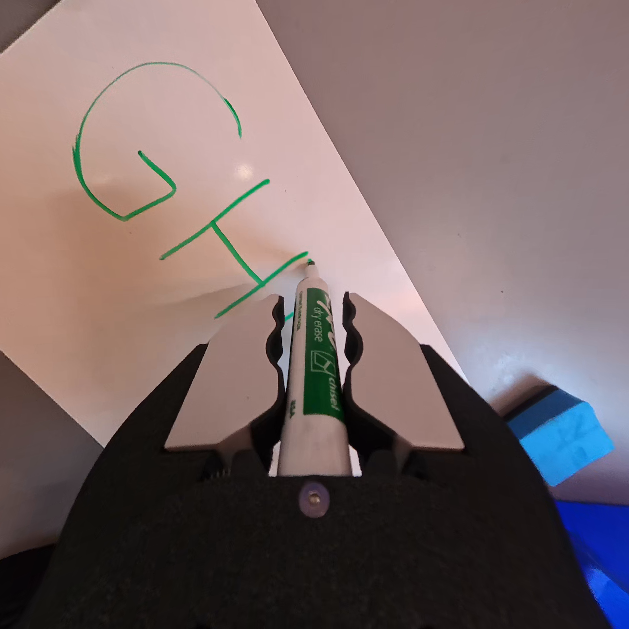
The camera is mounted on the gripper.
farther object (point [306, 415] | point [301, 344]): Point [301, 344].
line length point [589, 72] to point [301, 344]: 21 centimeters.
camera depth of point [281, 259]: 16 centimeters.
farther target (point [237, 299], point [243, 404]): Point [237, 299].
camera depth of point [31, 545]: 20 centimeters.
